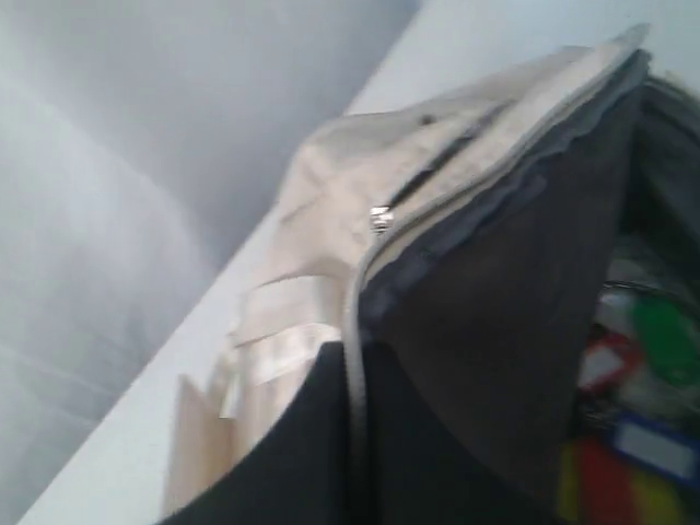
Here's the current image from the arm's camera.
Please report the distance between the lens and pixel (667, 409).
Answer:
25.7 centimetres.
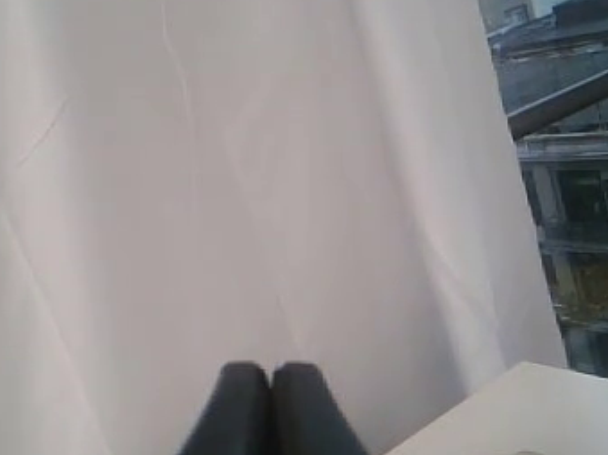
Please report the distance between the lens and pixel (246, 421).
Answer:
9.9 centimetres.
